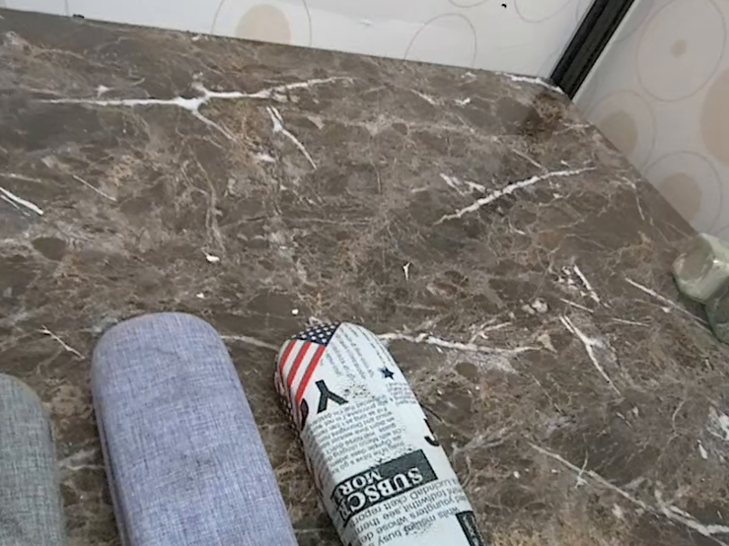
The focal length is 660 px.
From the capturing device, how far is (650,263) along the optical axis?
2.006 ft

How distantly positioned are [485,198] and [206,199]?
0.249 metres

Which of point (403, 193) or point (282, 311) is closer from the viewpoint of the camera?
point (282, 311)

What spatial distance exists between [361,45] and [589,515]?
0.510 m

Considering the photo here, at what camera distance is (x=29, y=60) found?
460 millimetres

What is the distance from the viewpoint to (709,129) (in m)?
0.767

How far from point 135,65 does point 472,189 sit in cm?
27.7

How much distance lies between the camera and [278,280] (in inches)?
15.93

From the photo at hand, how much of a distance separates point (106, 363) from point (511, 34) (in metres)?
0.675

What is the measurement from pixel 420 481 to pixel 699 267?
0.409 metres

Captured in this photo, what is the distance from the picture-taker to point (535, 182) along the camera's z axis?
632 mm

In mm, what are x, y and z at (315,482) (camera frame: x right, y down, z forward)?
(-23, 95, 308)

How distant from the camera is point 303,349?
33.5 cm

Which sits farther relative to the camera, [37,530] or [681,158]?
[681,158]

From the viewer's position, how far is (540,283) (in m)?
0.518

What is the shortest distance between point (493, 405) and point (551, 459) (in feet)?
0.150

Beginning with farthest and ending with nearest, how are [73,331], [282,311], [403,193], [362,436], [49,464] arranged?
[403,193] → [282,311] → [73,331] → [362,436] → [49,464]

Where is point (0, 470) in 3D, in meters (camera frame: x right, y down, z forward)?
(-0.127, 0.065, 0.226)

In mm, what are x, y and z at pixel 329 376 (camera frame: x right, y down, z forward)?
(-17, 49, 322)

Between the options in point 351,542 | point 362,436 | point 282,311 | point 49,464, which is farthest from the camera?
point 282,311

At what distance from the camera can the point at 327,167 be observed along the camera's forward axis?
0.510 m

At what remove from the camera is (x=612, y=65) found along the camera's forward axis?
0.867m

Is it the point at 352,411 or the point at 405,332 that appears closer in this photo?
the point at 352,411
